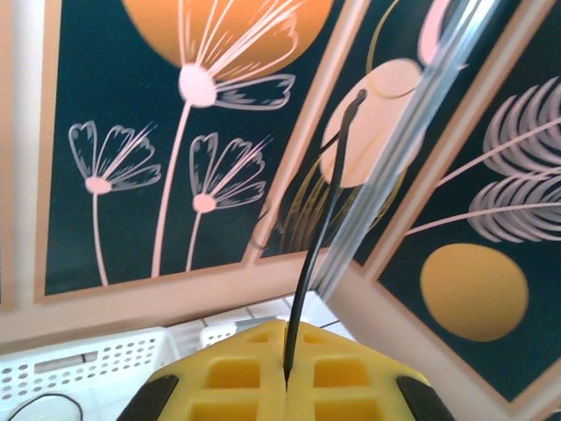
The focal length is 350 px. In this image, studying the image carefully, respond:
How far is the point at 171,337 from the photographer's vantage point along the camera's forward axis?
0.487 m

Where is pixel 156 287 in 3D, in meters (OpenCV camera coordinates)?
(-0.193, 0.118, 0.545)

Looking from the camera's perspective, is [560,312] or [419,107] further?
[419,107]

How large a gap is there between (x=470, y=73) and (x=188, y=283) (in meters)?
0.608

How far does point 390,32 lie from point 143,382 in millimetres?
634

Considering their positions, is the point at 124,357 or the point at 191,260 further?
the point at 191,260

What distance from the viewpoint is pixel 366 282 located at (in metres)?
0.786

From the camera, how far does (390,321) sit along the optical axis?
744 mm

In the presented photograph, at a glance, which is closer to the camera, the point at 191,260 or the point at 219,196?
the point at 219,196

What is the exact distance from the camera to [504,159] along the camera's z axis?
0.570 meters

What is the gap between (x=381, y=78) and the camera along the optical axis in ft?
1.866

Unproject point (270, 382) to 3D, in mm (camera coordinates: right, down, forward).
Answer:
(-2, 31, 63)

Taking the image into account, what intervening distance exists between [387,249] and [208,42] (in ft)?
1.801

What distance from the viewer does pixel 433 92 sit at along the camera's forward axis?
0.632 meters

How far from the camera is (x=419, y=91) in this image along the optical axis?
64.0 centimetres

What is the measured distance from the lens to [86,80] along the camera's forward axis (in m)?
0.326

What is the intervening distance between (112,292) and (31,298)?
98 millimetres
